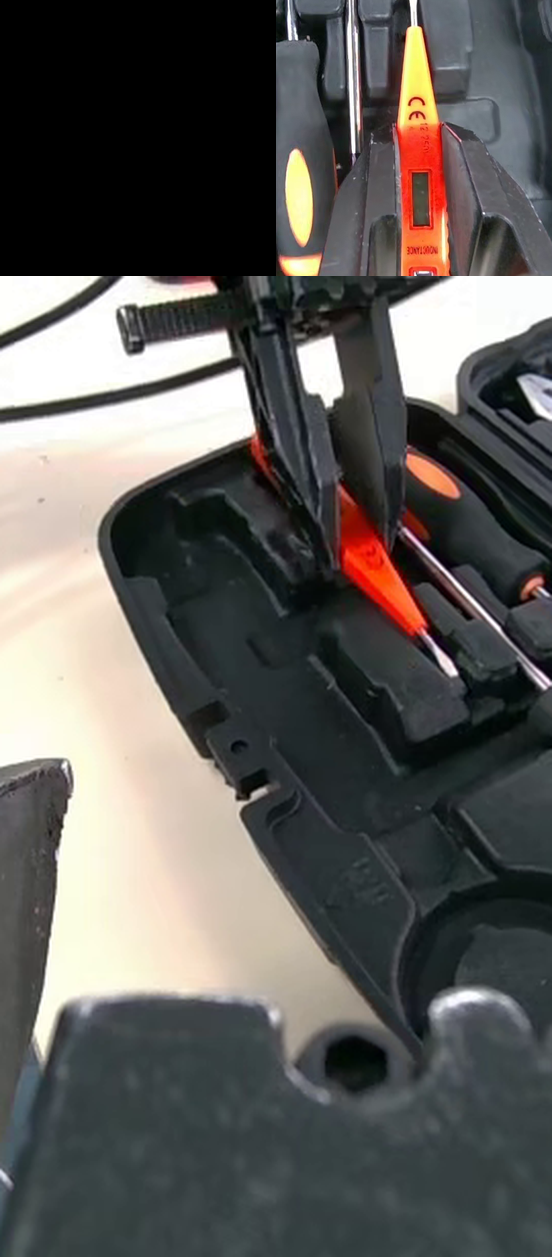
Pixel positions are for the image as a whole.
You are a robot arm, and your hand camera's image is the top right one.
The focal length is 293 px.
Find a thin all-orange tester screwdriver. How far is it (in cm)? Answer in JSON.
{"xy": [419, 162], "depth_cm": 9.6}
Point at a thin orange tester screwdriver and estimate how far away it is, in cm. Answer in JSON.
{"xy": [416, 132], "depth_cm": 9.8}
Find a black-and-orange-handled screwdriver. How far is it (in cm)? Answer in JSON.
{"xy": [299, 190], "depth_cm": 9.5}
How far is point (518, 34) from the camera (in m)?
0.127
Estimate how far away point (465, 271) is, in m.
0.068
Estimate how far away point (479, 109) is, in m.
0.123
